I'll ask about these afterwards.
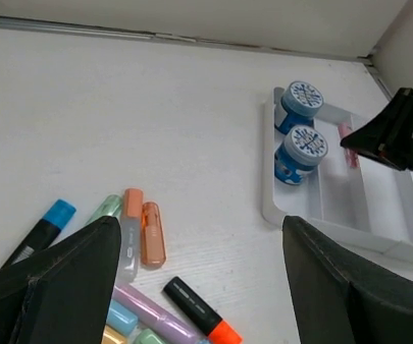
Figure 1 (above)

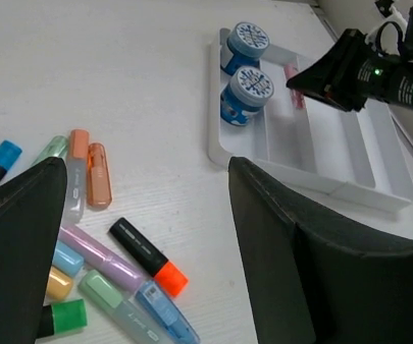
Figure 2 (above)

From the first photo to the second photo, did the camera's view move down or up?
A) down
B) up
A
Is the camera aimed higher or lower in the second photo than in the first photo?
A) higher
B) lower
B
